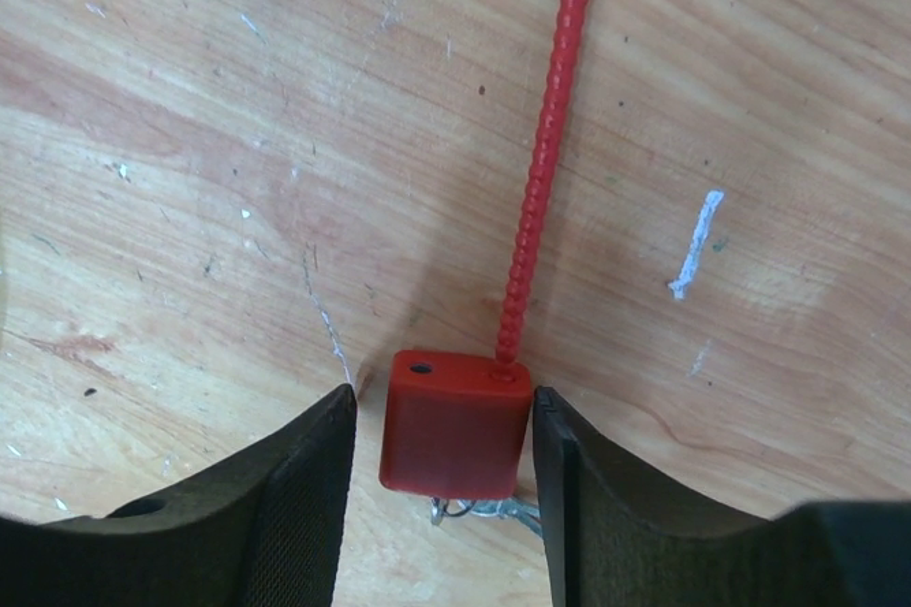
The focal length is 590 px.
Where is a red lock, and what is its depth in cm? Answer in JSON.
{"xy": [460, 395], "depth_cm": 13.3}
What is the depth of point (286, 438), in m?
0.105
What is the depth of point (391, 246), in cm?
13.8
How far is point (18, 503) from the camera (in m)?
0.178
